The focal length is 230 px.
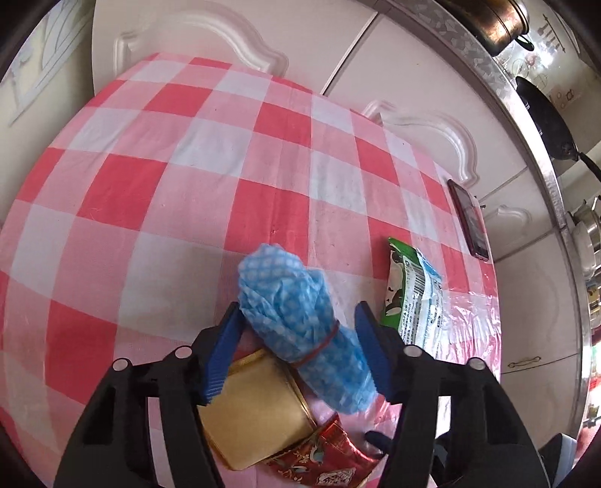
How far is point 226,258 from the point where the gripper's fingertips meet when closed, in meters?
0.053

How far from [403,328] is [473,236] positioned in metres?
0.236

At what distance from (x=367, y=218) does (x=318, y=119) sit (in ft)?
0.417

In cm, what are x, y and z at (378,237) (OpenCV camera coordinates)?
(6.5, -0.9, 19.0)

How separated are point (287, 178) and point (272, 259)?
86 mm

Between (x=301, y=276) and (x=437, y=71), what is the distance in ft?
1.038

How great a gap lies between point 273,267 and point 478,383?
101 mm

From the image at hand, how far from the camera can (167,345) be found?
3.93 inches

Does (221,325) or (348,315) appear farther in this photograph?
(348,315)

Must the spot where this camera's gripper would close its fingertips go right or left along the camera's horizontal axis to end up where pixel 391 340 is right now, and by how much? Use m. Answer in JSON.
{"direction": "right", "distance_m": 0.036}

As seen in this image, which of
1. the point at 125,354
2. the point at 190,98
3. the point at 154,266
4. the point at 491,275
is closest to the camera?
the point at 125,354

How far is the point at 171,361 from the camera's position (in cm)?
6.6

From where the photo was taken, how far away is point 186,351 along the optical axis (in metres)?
0.072

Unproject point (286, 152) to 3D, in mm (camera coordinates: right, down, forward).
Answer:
(-14, -82, 186)

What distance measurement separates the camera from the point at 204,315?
115mm

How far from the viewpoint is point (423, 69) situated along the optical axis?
201 millimetres

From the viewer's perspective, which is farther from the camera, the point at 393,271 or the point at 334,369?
the point at 393,271

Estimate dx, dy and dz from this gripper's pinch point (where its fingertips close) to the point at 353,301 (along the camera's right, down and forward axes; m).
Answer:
(0.036, 0.003, 0.026)

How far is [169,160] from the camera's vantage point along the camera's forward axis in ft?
0.456

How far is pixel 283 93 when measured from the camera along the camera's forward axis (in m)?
0.225

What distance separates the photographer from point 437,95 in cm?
23.1

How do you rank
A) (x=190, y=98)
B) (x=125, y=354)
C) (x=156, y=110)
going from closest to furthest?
(x=125, y=354) → (x=156, y=110) → (x=190, y=98)

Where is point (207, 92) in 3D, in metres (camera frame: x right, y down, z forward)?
(-0.096, -0.158, 0.181)

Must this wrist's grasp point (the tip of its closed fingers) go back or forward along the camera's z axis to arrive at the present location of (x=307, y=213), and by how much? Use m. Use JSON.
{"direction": "forward", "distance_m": 0.038}

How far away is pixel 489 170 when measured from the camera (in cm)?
32.2

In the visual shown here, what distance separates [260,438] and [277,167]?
18.8 centimetres

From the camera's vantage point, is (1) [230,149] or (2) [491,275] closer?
(1) [230,149]
